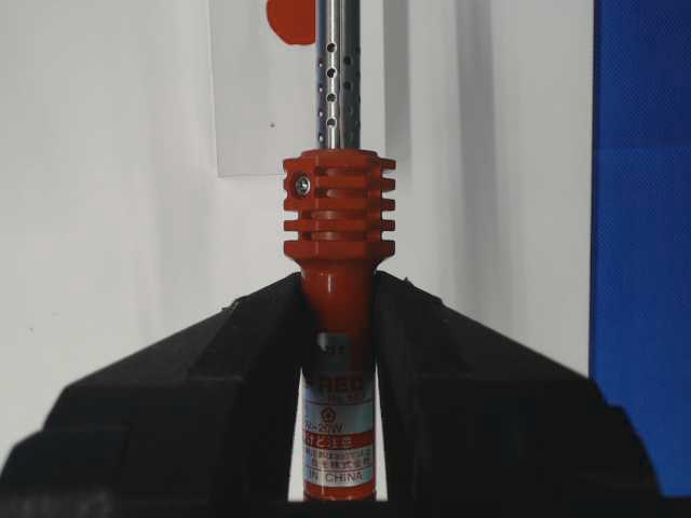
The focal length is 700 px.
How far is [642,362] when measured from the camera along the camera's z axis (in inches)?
11.60

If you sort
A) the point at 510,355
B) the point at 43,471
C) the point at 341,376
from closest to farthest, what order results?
the point at 43,471
the point at 510,355
the point at 341,376

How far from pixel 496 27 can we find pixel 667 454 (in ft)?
0.64

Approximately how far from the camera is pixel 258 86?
225 mm

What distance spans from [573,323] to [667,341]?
0.171ft

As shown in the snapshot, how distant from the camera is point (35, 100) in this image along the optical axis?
0.755 feet

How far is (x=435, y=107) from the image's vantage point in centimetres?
25.4

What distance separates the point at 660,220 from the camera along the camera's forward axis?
0.29m

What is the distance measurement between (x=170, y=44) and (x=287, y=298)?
0.14 metres

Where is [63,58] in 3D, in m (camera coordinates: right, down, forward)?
(-0.091, -0.069, 0.230)

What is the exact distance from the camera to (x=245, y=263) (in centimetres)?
24.9

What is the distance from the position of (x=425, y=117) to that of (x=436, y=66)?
0.061 feet

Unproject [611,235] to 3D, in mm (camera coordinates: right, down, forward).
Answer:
(110, -14, 284)

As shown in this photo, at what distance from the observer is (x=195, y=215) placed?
243mm

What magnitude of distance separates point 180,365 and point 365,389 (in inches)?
2.74

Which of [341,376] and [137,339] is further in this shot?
[137,339]

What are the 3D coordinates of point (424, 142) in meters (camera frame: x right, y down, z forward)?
(0.030, -0.046, 0.255)

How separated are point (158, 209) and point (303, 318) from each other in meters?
0.11

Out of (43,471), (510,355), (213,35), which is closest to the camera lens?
(43,471)

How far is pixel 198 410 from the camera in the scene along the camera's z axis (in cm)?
7.5

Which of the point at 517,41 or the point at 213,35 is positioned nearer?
the point at 213,35

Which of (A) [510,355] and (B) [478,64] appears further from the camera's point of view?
(B) [478,64]

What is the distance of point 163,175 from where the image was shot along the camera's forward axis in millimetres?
239
